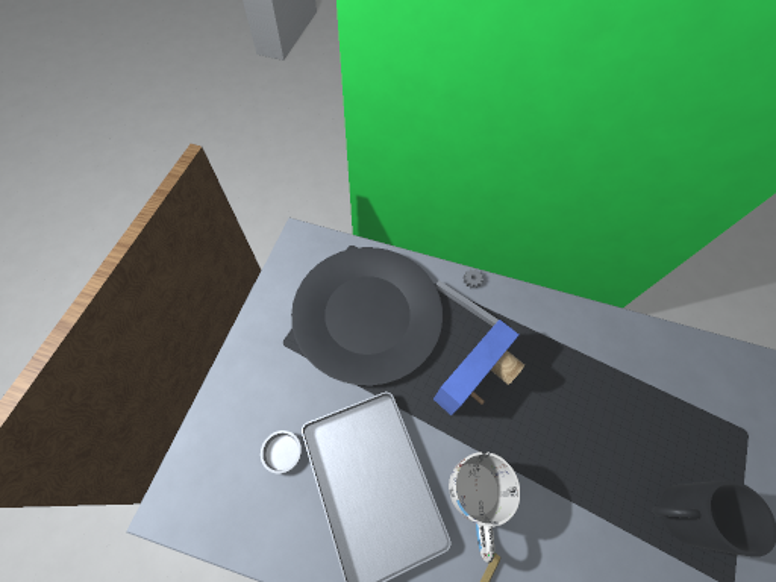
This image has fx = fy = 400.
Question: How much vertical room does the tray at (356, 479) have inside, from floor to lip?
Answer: 17mm

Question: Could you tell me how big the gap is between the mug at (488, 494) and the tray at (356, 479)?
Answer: 20mm

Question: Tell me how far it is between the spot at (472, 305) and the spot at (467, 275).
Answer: 56mm

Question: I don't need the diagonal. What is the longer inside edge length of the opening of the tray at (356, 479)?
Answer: 199mm

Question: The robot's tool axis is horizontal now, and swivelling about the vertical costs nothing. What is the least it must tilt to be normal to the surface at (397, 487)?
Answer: 90°

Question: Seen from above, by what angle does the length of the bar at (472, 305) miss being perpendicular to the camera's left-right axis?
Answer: 57°

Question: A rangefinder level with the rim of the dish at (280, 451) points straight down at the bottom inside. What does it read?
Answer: 12mm

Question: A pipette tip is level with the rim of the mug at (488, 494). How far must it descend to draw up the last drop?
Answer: 62mm

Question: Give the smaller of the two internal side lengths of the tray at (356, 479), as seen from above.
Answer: 128mm

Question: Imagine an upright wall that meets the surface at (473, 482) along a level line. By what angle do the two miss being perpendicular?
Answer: 0°

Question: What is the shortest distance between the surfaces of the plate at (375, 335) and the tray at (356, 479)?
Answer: 13mm

